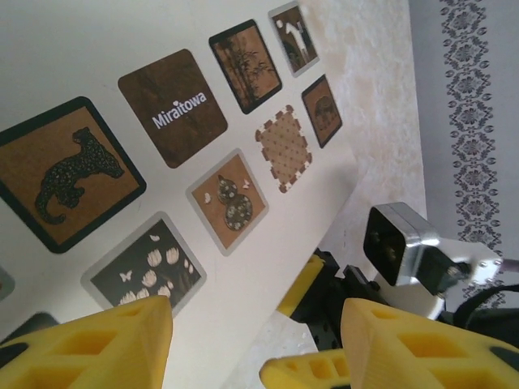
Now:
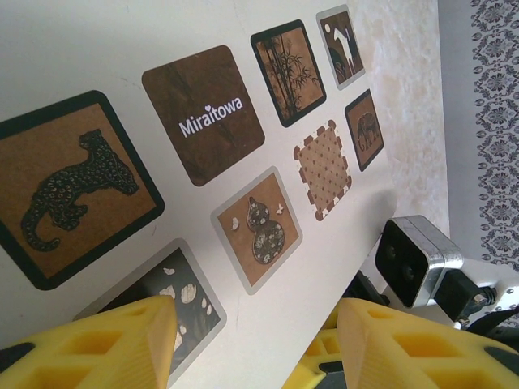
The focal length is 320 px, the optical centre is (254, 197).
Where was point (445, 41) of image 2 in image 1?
[419, 47]
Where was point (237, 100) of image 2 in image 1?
[200, 95]
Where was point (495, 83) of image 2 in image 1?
[465, 86]
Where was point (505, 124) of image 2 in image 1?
[476, 124]
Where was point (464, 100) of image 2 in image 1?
[438, 102]
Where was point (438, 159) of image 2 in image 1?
[414, 157]
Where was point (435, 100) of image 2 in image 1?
[410, 101]
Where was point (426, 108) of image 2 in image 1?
[400, 109]
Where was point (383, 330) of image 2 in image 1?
on the gripper
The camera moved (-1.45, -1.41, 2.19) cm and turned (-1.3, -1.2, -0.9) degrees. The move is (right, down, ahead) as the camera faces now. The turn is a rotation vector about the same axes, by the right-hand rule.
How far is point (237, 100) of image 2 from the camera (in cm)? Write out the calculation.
In image 1: (200, 95)
Lens distortion: small
With the camera's turn undone = (200, 95) rotated by (1.3, 1.2, 0.9) degrees = (208, 87)
Disparity in x = 208 - 237 = -29 px
Pixels from centre = 208 - 254 = -46 px
Depth = (focal length * move right - pixels from centre * move ahead) / disparity = (320 * (-1.45) - (-46) * 2.19) / (-29) = (-464 - (-100.74)) / (-29) = -363.26 / (-29) = 12.5 cm
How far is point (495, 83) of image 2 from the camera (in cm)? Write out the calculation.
In image 1: (465, 86)
Lens distortion: small
With the camera's turn undone = (465, 86) rotated by (1.3, 1.2, 0.9) degrees = (478, 80)
Disparity in x = 478 - 495 = -17 px
Pixels from centre = 478 - 254 = 224 px
Depth = (focal length * move right - pixels from centre * move ahead) / disparity = (320 * (-1.45) - 224 * 2.19) / (-17) = (-464 - 490.56) / (-17) = -954.56 / (-17) = 56.2 cm
